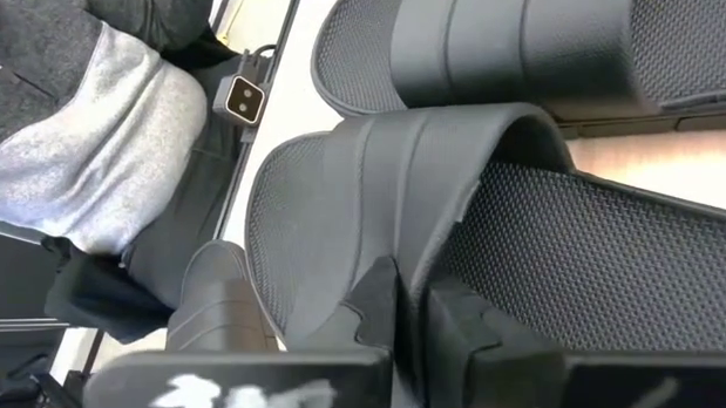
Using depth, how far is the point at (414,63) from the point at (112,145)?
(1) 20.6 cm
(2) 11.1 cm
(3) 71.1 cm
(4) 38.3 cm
3
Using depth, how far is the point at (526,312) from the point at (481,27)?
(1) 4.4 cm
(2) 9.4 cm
2
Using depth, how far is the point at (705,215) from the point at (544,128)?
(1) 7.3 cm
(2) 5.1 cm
2
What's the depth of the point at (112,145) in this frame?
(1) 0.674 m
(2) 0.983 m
1
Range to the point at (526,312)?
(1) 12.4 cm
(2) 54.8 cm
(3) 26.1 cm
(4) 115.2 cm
1
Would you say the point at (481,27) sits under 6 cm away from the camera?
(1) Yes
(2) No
2
